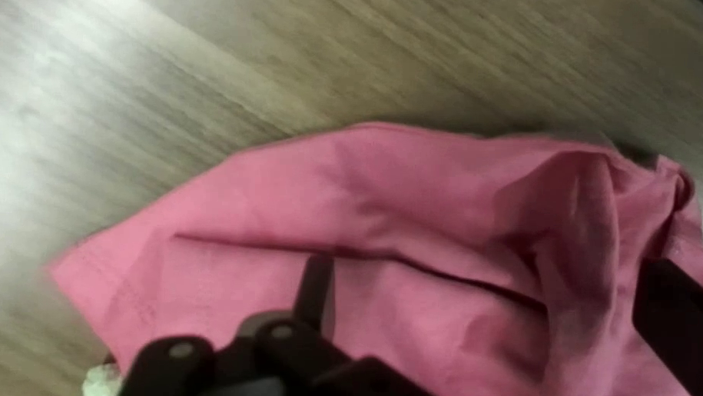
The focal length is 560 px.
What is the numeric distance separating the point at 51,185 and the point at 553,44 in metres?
0.177

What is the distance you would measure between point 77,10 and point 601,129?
0.183 meters

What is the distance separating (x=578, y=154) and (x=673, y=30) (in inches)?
2.53

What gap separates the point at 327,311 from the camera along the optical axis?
0.432ft

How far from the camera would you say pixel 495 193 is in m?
0.202

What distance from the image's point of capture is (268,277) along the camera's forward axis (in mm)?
185

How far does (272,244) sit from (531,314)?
9.3 centimetres

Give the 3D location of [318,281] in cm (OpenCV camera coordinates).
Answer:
(-0.8, 2.1, 13.9)

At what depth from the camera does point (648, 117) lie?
0.677 ft

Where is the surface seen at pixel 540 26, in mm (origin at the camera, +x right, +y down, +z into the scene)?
(67, -60, 195)

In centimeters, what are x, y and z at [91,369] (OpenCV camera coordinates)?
(-8.8, 5.8, 19.6)

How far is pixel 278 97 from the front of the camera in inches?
7.53

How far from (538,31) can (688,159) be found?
7.9 cm

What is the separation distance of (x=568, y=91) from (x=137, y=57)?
0.486 feet

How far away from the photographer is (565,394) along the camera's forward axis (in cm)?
18.2

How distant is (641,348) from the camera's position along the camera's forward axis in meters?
0.196

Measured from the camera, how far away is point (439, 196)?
0.651ft

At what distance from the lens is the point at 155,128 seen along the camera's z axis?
0.189 m
